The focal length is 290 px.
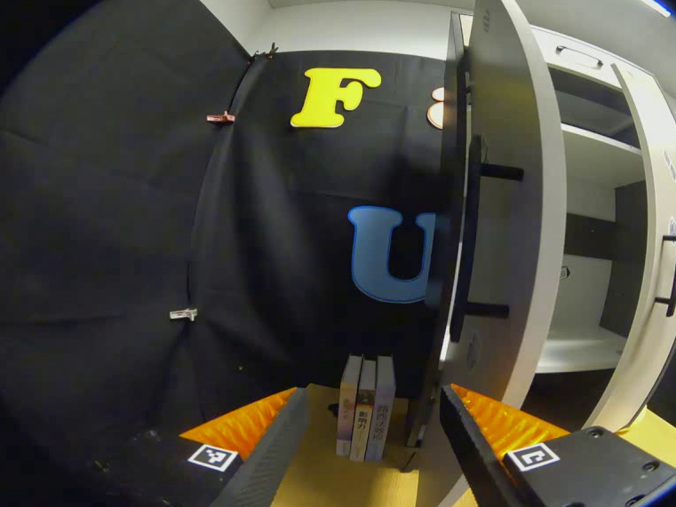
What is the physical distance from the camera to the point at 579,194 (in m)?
0.528

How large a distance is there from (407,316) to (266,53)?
131.1cm

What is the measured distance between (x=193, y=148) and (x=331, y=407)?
968mm

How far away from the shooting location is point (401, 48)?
0.861 metres

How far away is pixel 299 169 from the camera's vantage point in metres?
0.887

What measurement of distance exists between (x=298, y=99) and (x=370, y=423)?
3.670ft

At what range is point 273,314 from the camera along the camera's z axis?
91.5cm

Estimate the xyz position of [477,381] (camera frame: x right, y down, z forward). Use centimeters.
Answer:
(11.1, 12.0, 19.0)

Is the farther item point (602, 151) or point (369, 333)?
point (369, 333)

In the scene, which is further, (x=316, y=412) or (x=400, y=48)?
(x=400, y=48)

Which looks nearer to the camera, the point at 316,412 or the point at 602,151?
the point at 602,151

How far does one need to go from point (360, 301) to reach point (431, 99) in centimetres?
83.1

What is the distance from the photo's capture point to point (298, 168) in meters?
0.888

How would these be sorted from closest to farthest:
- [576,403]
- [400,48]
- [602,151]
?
1. [602,151]
2. [576,403]
3. [400,48]

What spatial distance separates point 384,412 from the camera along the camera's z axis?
18.24 inches

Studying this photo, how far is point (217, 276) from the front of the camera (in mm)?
874

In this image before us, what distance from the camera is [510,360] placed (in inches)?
5.35

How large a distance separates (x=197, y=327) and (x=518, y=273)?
93.8 centimetres

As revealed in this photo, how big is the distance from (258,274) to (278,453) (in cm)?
85.1

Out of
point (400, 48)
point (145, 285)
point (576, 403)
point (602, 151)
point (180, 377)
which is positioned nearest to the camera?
point (602, 151)

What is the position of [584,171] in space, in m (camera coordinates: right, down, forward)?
(0.593, -0.236, 0.471)

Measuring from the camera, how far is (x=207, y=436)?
0.084 meters

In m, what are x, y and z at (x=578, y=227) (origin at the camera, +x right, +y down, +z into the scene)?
(0.610, -0.080, 0.532)
